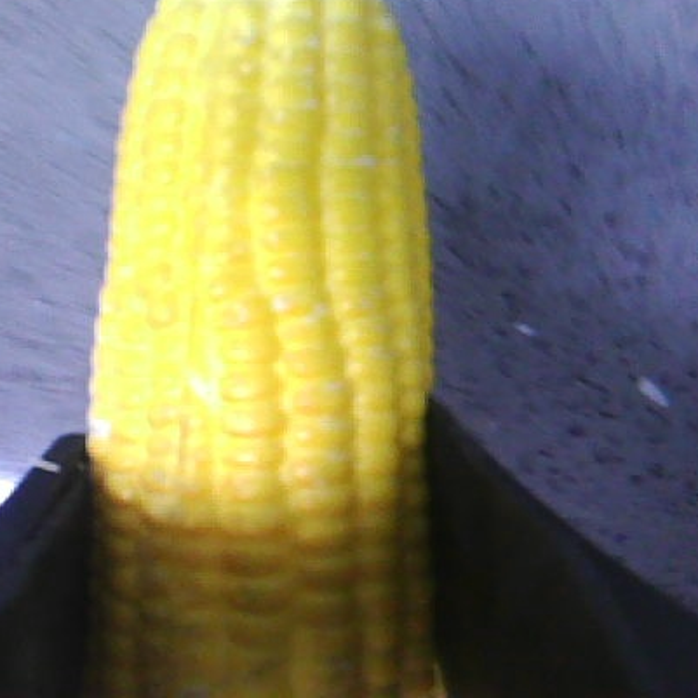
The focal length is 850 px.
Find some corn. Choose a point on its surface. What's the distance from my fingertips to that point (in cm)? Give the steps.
Where the fingertips would meet: at (267, 495), depth ≈ 11.7 cm
Corn: at (263, 354), depth ≈ 9.2 cm
Forward = object depth - fingertip depth = 9.2 - 11.7 = -2.5 cm
Right of the fingertips ≈ -0.1 cm
Down from the fingertips ≈ -2.2 cm
Straight-line distance = sqrt(forward^2 + right^2 + down^2) = sqrt((-2.5)^2 + (-0.1)^2 + (-2.2)^2) = 3.3 cm
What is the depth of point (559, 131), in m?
0.209
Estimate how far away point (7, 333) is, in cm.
22.6
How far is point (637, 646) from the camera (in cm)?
6.6
